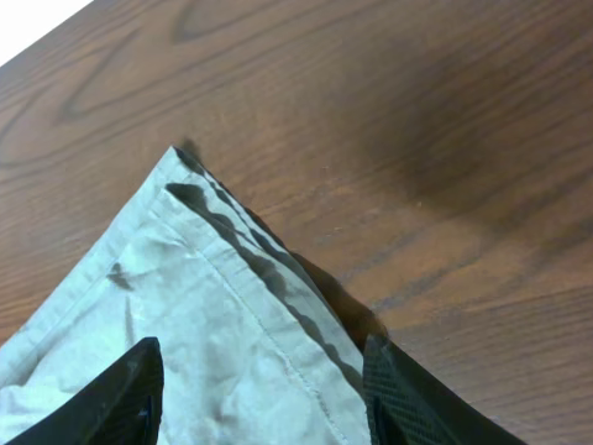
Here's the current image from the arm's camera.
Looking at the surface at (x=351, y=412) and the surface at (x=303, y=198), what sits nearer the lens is the surface at (x=351, y=412).
